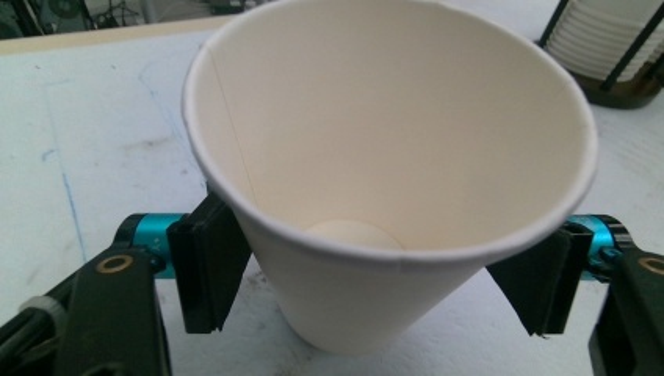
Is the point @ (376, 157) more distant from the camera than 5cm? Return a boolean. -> true
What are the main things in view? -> A paper cup, gripper jaws, and a dark holder with a white stack
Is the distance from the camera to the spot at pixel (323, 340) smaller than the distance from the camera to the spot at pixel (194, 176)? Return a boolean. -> true
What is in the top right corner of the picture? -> A dark holder with a white ridged stack
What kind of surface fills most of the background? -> A white tabletop with blue marks
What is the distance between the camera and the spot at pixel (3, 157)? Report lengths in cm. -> 16.3cm
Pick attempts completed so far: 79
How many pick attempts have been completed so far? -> 79 pick attempts
